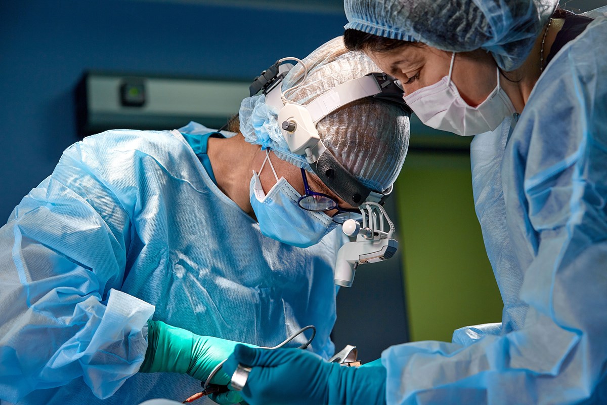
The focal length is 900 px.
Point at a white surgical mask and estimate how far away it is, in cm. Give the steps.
Location: (457, 109)
Endpoints: (404, 100), (513, 113)
Apparent span = √((513 - 404)² + (113 - 100)²) = 110 px
Actual span ≈ 14.6 cm
Depth = focal length · actual span / apparent span = 900 · 14.6 / 110 = 119.5 cm
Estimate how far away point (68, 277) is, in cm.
130.2
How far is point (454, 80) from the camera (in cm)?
118.5
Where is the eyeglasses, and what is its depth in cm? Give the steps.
Location: (325, 204)
Endpoints: (305, 193), (360, 220)
Apparent span = √((360 - 305)² + (220 - 193)²) = 61 px
Actual span ≈ 10.0 cm
Depth = focal length · actual span / apparent span = 900 · 10.0 / 61 = 147.5 cm
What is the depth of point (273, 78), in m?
1.462
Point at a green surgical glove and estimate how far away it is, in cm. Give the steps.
Location: (185, 352)
Endpoints: (147, 345), (253, 346)
Apparent span = √((253 - 147)² + (346 - 345)²) = 106 px
Actual span ≈ 15.9 cm
Depth = focal length · actual span / apparent span = 900 · 15.9 / 106 = 135.0 cm
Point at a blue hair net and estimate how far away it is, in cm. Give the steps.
Location: (342, 127)
Endpoints: (248, 97), (405, 149)
Apparent span = √((405 - 248)² + (149 - 97)²) = 165 px
Actual span ≈ 26.1 cm
Depth = focal length · actual span / apparent span = 900 · 26.1 / 165 = 142.4 cm
